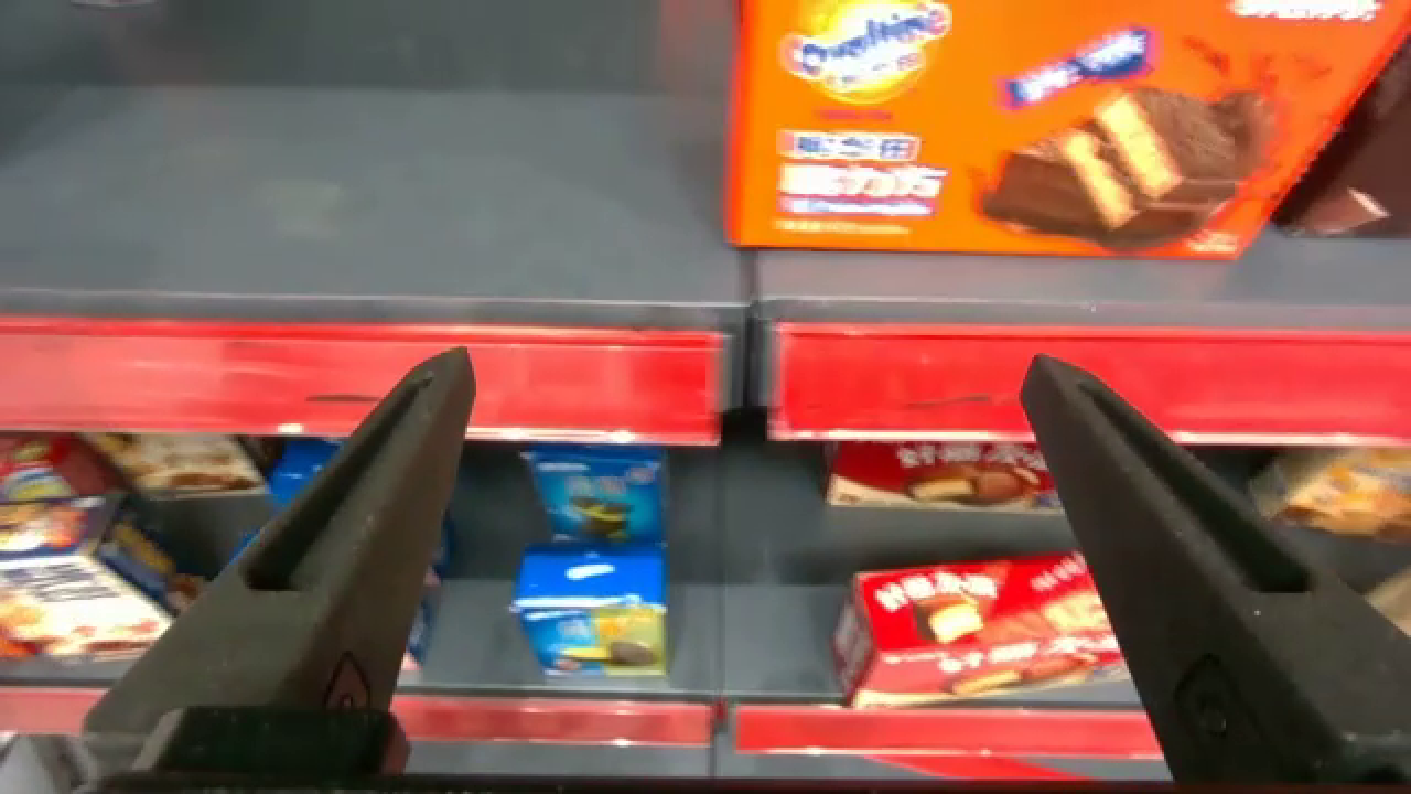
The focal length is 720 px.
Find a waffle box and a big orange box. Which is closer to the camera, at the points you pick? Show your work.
Waffle box: pixel (973, 629), depth ≈ 47.3 cm
Big orange box: pixel (1090, 129), depth ≈ 21.2 cm
Depths: 21.2 < 47.3
Closer to the camera: big orange box
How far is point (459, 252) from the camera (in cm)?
25.4
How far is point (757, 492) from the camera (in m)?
0.670
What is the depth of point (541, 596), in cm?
47.2
